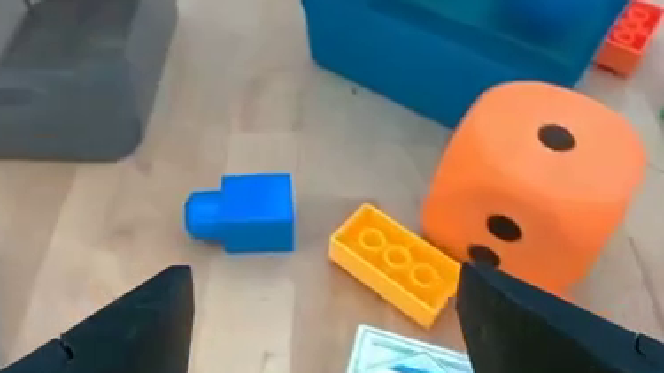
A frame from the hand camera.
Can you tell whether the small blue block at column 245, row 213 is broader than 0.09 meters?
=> No
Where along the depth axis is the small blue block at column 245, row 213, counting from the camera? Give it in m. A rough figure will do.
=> 0.30 meters
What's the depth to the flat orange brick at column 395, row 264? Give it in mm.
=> 298 millimeters
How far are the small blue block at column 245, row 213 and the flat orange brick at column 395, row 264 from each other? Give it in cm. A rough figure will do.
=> 8 centimeters
